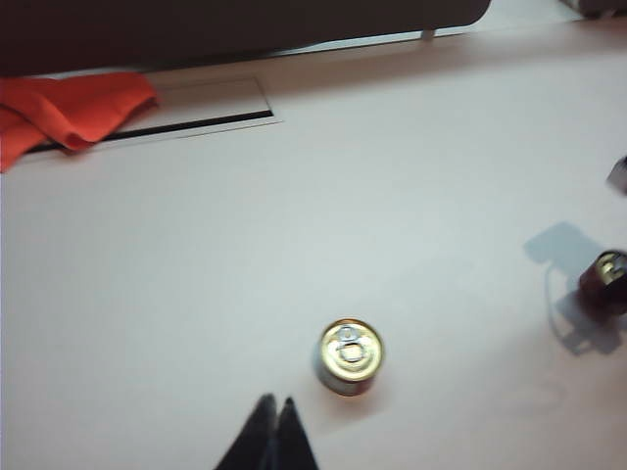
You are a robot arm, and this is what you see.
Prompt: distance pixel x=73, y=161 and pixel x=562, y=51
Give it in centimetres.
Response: 80.0 centimetres.

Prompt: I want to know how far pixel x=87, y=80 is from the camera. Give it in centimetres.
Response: 60.0 centimetres.

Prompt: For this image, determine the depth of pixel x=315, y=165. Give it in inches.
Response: 21.9 inches.

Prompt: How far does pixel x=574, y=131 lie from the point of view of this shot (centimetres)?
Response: 63.8 centimetres.

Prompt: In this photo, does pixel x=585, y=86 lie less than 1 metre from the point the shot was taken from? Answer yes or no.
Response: Yes.

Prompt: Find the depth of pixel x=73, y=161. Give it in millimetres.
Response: 534 millimetres.

